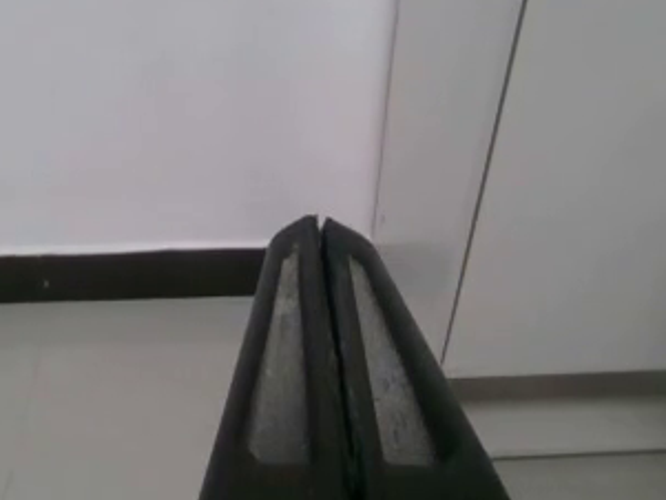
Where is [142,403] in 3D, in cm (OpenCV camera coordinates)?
(-21.9, 17.5, 79.8)

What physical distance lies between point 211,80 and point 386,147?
0.20 metres

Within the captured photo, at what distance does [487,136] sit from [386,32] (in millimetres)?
283

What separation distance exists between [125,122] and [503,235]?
1.409ft

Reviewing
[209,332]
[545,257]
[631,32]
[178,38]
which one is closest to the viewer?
[631,32]

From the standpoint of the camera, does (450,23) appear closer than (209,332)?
Yes

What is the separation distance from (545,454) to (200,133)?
51.8cm

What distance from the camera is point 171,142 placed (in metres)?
0.80

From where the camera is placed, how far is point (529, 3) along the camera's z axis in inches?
18.10

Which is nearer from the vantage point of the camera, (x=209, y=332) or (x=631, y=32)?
(x=631, y=32)

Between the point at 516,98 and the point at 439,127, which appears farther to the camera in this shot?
the point at 439,127

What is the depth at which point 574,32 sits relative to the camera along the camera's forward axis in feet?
1.57

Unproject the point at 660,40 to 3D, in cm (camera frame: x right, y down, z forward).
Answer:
(21.2, -13.6, 49.5)

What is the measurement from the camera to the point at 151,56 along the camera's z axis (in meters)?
0.73

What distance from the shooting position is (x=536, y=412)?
0.82 meters

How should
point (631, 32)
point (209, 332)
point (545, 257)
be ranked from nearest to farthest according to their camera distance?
point (631, 32), point (545, 257), point (209, 332)

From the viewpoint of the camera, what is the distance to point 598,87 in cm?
50.7

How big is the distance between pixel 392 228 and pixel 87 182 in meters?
0.35

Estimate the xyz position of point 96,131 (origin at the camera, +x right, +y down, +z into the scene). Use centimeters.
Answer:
(-26.2, -13.1, 77.2)

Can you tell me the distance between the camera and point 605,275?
2.050 feet

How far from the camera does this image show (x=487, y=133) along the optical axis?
1.716ft

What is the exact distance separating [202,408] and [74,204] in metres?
0.28

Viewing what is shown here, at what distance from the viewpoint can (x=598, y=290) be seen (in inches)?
25.01
